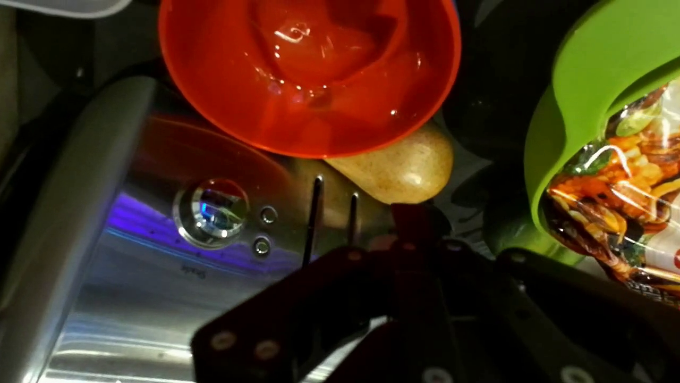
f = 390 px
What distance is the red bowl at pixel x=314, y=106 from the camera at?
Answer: 238 mm.
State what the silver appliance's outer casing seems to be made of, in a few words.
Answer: Shiny, brushed metal
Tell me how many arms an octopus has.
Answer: An octopus has eight arms.
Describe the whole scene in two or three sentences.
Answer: A red bowl sits near the top, partly covering a rounded tan object, with a silver toaster-like appliance at the lower left. On the right, a green container holds a glossy packet with food pictured on it. Dark gripper parts reach in from the bottom of the view.
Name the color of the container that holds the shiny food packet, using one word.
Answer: Green
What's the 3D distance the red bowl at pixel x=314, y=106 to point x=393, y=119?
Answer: 52 mm.
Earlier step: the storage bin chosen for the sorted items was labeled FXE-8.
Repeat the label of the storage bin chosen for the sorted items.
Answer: FXE-8
